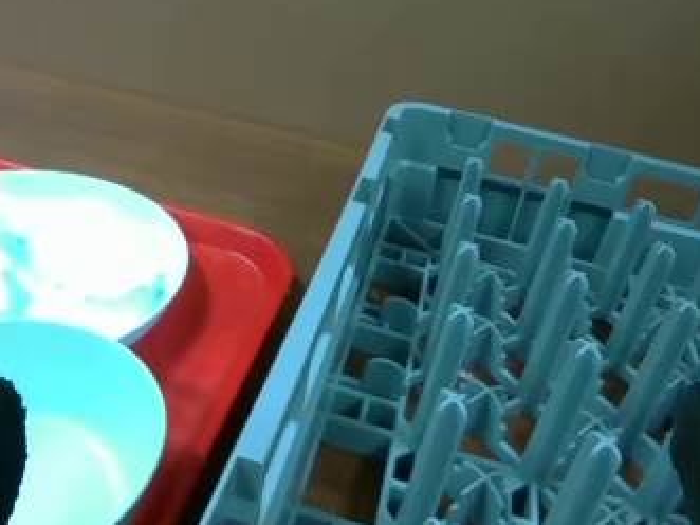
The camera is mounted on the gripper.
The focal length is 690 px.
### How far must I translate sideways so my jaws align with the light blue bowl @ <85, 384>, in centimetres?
left by 11.4 cm

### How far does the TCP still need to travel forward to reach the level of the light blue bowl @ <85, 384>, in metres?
0.156 m

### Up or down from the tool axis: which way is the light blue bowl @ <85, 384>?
down

